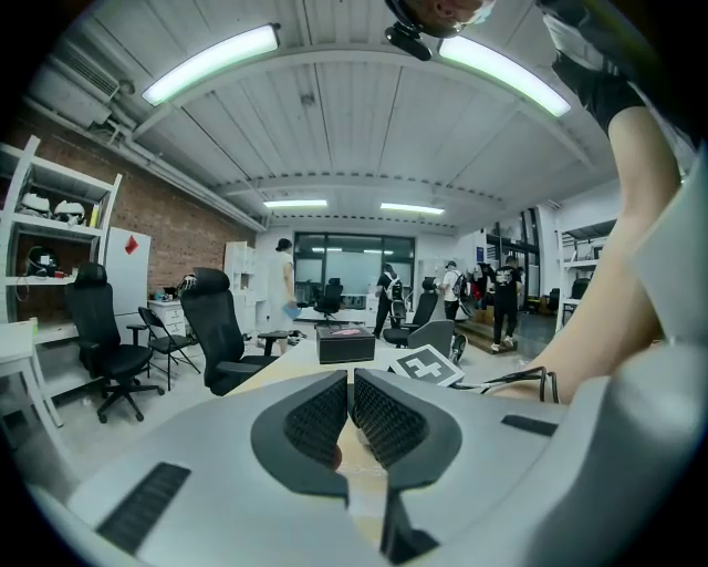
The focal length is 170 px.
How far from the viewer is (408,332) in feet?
6.775

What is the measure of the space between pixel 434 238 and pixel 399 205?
2247 millimetres

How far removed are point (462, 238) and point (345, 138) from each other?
173.81 inches

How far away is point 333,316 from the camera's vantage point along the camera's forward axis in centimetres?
437.9

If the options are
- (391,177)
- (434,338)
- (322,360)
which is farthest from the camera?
(391,177)

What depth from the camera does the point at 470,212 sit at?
10.739 feet

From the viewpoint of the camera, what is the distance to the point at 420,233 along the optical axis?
175.96 inches

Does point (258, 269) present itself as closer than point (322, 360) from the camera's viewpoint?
No

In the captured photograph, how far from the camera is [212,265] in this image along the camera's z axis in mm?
2884

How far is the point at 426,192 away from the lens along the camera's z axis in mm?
2557

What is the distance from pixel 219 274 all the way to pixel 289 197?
9.778 ft

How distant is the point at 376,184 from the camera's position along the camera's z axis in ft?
8.335

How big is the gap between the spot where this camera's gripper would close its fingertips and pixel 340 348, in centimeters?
48.8

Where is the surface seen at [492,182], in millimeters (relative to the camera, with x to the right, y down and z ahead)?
(2404, -1783, 2099)

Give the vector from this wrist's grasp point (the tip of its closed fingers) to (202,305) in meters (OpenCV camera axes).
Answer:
(-0.977, 0.073, 0.750)

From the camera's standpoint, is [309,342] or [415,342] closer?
[309,342]

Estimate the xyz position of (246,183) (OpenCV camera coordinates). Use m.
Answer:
(-1.905, -1.822, 2.398)

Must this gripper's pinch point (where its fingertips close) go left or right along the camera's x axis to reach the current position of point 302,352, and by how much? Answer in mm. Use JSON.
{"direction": "left", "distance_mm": 215}

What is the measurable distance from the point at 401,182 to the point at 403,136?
943mm

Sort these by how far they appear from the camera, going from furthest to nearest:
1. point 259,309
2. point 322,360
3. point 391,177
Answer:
point 259,309, point 391,177, point 322,360

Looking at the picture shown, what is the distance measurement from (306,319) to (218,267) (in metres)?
2.553

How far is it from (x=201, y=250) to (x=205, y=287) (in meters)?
2.660

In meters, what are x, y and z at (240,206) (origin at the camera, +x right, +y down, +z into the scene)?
(-2.779, -1.952, 3.438)

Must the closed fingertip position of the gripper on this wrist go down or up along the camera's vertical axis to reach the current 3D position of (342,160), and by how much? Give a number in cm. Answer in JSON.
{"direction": "up", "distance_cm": 194.4}

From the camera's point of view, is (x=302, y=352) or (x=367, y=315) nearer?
(x=302, y=352)

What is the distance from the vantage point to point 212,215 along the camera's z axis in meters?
2.719

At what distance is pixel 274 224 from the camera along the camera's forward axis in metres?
4.421
